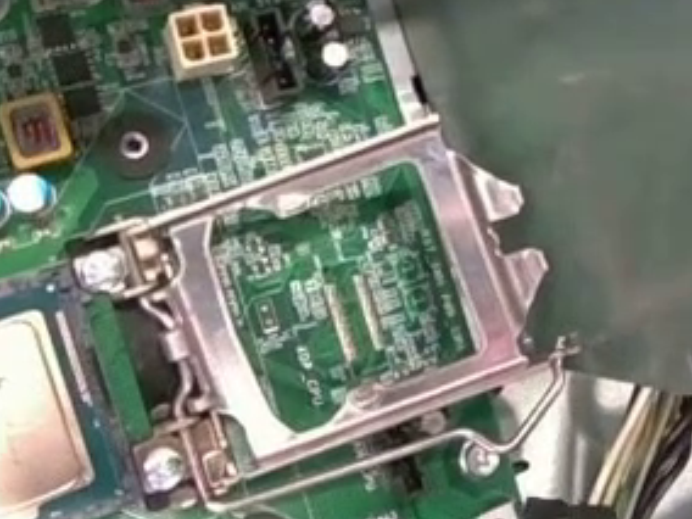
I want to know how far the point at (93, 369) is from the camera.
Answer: 175 millimeters
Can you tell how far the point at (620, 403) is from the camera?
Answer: 209 millimeters
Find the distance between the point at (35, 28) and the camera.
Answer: 177 millimeters
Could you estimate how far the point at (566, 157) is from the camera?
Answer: 150 millimeters
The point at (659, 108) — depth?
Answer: 121 millimeters
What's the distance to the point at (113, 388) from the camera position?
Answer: 176 millimeters
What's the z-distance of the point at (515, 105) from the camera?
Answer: 162 millimeters
